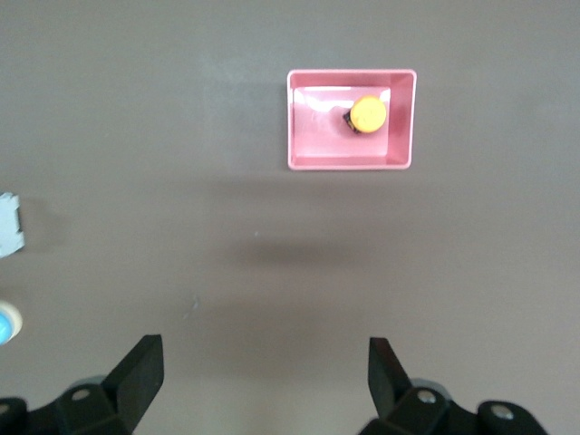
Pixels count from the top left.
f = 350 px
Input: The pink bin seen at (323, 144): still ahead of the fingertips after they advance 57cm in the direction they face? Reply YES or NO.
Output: NO
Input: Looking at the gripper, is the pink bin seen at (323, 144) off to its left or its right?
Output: Right
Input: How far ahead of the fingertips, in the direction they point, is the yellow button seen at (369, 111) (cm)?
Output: 23.7cm
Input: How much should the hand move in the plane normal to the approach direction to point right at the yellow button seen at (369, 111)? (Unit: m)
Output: Right 0.097m, then up 0.151m
